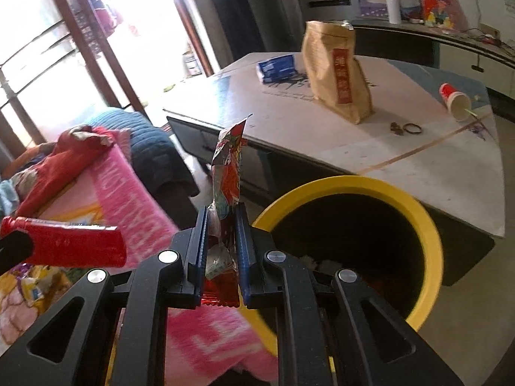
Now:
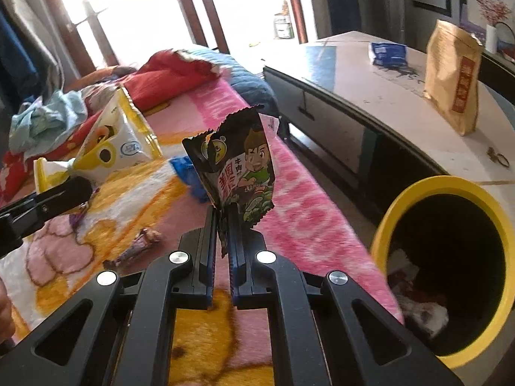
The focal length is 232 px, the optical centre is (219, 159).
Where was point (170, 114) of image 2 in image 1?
[76, 190]
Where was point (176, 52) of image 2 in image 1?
[72, 134]
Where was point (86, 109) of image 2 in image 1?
[17, 196]
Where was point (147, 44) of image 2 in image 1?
[66, 115]
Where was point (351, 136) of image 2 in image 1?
[251, 159]
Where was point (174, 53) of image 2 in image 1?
[71, 134]
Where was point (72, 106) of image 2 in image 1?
[6, 195]
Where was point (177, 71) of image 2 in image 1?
[76, 150]
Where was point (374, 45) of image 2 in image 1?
[262, 64]
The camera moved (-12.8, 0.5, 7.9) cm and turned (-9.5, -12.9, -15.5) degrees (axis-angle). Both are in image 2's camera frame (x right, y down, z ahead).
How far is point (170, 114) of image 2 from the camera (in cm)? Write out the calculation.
Match in image 1: (76, 190)
Lens distortion: too large to triangulate
Depth ≈ 46.8 cm
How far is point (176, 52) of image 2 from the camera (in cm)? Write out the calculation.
Match in image 1: (72, 134)
Lens distortion: too large to triangulate
Depth ≈ 50.4 cm
